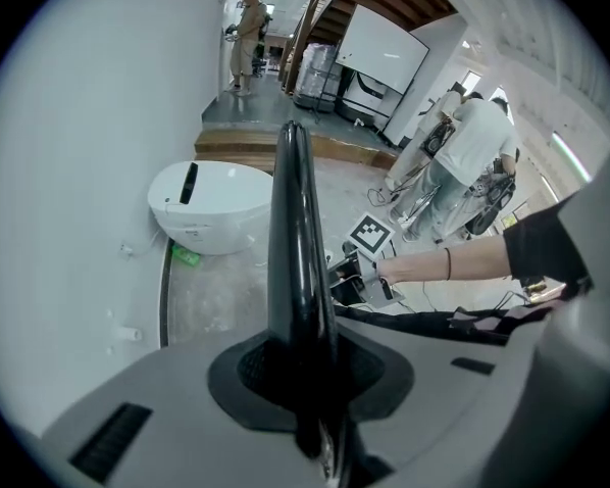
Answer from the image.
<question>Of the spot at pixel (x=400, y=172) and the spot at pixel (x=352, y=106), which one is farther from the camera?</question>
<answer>The spot at pixel (x=352, y=106)</answer>
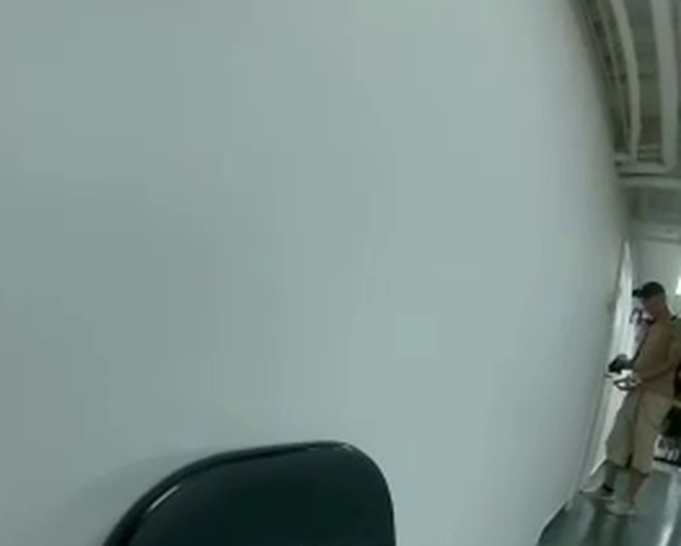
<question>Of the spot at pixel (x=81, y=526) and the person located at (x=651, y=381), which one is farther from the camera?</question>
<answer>The person located at (x=651, y=381)</answer>
